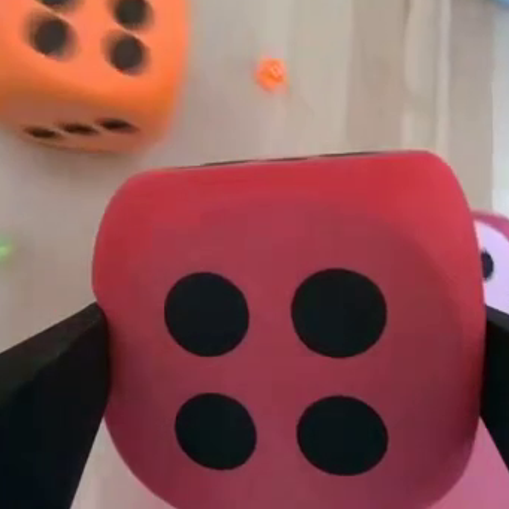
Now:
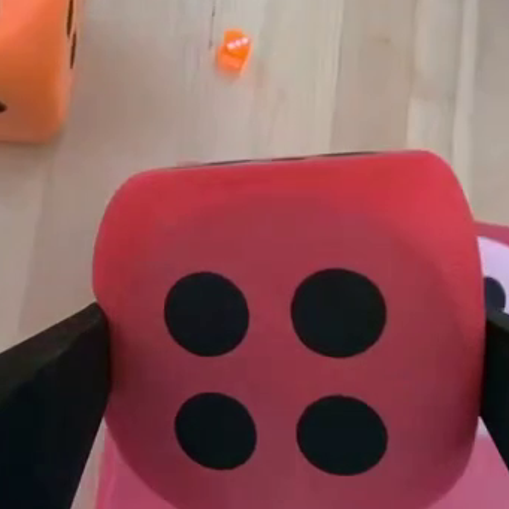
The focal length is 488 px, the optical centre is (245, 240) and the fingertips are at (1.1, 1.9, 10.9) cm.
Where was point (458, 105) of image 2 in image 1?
[438, 113]
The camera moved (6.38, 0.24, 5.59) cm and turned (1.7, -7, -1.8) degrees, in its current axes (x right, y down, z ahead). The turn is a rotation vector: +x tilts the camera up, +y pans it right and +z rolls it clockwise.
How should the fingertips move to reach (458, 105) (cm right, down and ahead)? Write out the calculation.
Match in image 1: (438, 113)
Lens distortion: small
With the camera's turn undone = (438, 113) rotated by (-1.7, 7, 1.8) degrees = (513, 129)
Disparity in x = 513 - 458 = 55 px
Pixels from centre = 513 - 245 = 268 px
Depth = (focal length * move right - pixels from centre * move ahead) / disparity = (488 * 6.38 - 268 * 5.59) / 55 = (3113.44 - 1498.12) / 55 = 1615.32 / 55 = 29.4 cm
Right of the camera = (x - centre x) * depth / focal length = (458 - 245) * 29.4 / 488 = 12.8 cm
Down from the camera = (y - centre y) * depth / focal length = (105 - 240) * 29.4 / 488 = -8.1 cm
From the fingertips = (right, down, depth) - fingertips = (12.8, -8.1, 29.4) - (1.1, 1.9, 10.9) = (11.7, -10.0, 18.5) cm
Would the fingertips close on that exact spot? no
